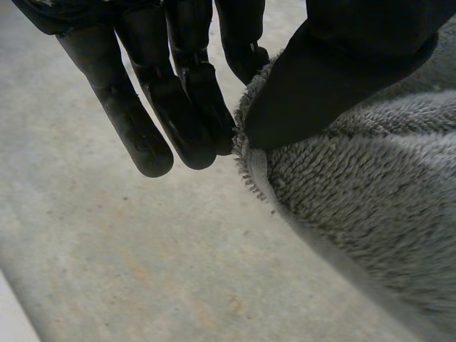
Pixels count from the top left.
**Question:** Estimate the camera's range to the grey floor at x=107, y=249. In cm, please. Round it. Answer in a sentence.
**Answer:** It's about 60 centimetres away.

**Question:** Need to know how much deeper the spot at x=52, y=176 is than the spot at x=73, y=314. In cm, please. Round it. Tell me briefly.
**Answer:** About 12 centimetres.

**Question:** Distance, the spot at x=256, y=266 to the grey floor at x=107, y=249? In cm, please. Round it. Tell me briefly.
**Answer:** Roughly 32 centimetres in a straight line.

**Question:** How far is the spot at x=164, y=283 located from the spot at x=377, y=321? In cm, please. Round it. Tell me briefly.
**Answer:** Approximately 40 centimetres.

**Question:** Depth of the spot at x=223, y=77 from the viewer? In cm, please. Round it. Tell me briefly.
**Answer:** Looks like 71 centimetres.

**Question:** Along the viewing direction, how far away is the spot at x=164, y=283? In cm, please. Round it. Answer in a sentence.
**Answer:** That's 56 centimetres.

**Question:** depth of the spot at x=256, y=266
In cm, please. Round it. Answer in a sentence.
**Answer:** The spot at x=256, y=266 sits about 55 centimetres away.

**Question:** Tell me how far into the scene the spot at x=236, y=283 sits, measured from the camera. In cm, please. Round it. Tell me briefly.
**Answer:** Around 55 centimetres.

